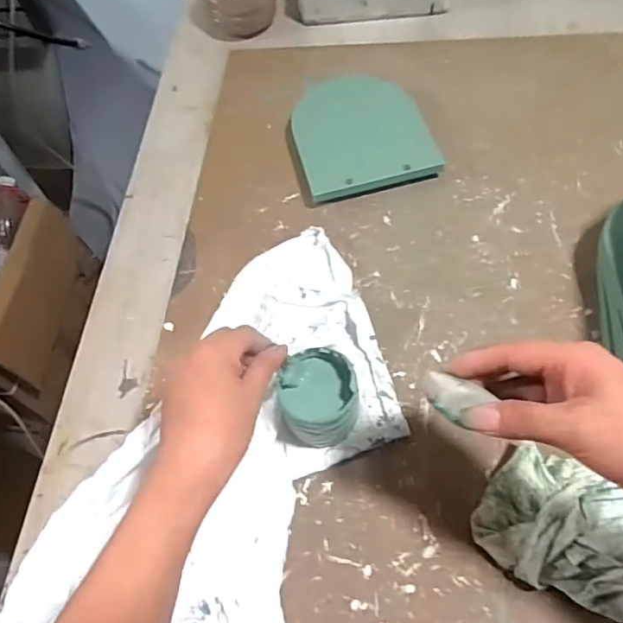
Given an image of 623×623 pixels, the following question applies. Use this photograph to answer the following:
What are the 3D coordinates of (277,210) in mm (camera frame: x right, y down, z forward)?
(-38, -115, 616)

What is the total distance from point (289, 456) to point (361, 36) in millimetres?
634

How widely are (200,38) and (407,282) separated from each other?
1.721 ft

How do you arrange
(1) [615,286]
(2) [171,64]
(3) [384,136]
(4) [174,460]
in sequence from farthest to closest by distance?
(2) [171,64] > (3) [384,136] > (1) [615,286] > (4) [174,460]

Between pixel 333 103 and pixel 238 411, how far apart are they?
1.310 ft

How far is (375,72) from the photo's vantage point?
0.709 meters

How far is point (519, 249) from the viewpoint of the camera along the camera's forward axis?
0.559 meters

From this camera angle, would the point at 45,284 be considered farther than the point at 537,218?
Yes

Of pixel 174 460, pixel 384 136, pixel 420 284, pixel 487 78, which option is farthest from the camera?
pixel 487 78

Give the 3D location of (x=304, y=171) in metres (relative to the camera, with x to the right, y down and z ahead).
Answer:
(-0.008, -0.158, 0.615)

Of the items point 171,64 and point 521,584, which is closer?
point 521,584

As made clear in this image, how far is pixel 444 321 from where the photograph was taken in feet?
1.715

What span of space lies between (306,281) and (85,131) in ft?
4.716

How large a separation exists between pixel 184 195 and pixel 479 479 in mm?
460

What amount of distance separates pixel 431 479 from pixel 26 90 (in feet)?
5.239

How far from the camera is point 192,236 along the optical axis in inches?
23.97

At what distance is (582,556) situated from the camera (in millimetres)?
374

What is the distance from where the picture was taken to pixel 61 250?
140.5 cm

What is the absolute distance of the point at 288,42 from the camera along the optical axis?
78.1 cm

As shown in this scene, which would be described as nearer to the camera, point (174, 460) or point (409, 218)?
point (174, 460)

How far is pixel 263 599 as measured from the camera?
1.213ft

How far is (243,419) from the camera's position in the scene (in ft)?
1.170

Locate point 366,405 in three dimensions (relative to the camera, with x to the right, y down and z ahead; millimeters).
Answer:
(49, 83, 477)
